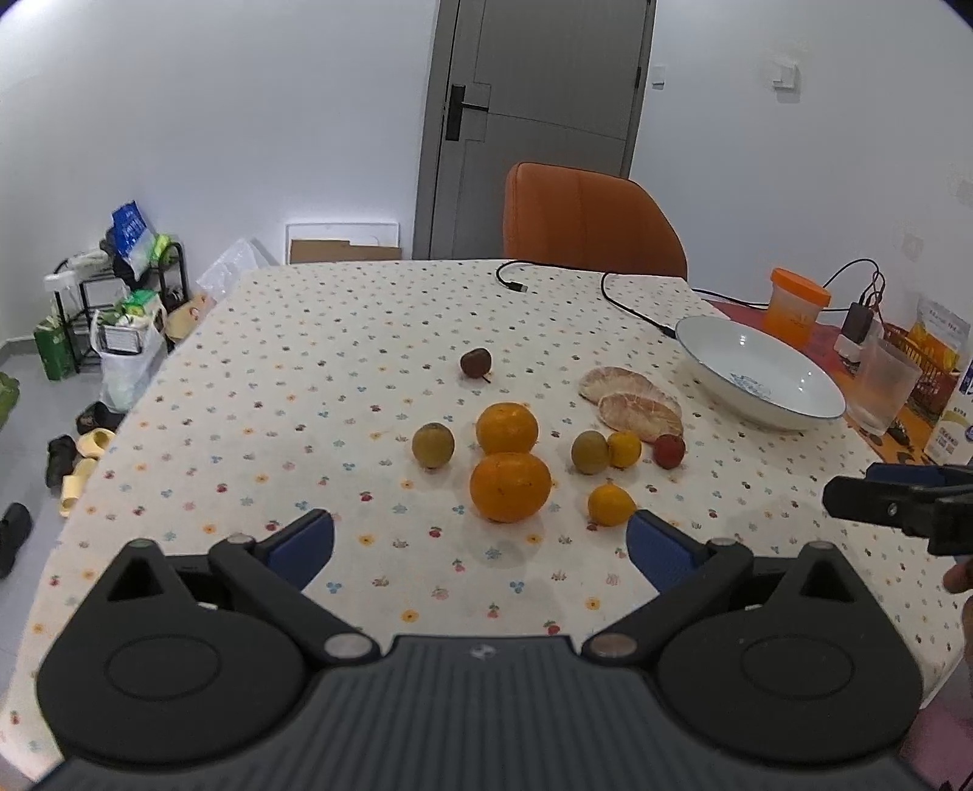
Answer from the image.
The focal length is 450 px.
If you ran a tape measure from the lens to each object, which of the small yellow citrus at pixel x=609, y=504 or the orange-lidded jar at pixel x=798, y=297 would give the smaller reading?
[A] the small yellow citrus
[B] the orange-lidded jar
A
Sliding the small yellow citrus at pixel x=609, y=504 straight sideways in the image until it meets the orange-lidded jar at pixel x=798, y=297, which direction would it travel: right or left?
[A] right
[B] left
A
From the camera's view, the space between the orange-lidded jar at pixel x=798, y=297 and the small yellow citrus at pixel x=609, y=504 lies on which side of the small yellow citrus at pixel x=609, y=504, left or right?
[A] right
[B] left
A
